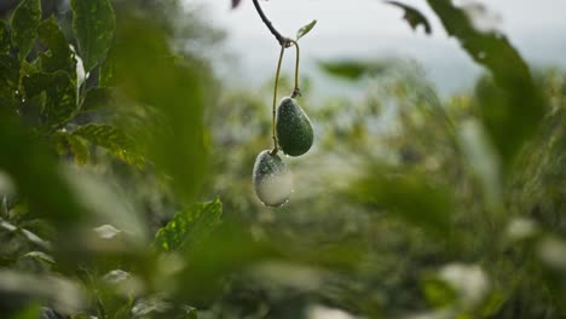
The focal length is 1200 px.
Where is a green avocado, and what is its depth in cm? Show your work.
Position in the image: (293, 128)
Edge pixels: (286, 98), (299, 155)
Apparent span = √((299 - 286)² + (155 - 98)²) = 58 px
Real span ≈ 9.2 cm
Distance = focal length · real span / apparent span = 1200 · 9.2 / 58 = 190.3 cm
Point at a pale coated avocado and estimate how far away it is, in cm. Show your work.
Position in the image: (272, 179)
Edge pixels: (264, 151), (278, 206)
Apparent span = √((278 - 264)² + (206 - 151)²) = 57 px
Real span ≈ 8.0 cm
Distance = focal length · real span / apparent span = 1200 · 8.0 / 57 = 168.4 cm
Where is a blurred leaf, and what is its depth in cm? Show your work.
Position in the image: (165, 103)
Edge pixels: (133, 18), (194, 195)
Apparent span = √((194 - 133)² + (195 - 18)²) = 187 px
Real span ≈ 15.1 cm
Distance = focal length · real span / apparent span = 1200 · 15.1 / 187 = 96.9 cm
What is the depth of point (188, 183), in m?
0.98
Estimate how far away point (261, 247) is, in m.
0.98
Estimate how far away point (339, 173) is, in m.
1.03
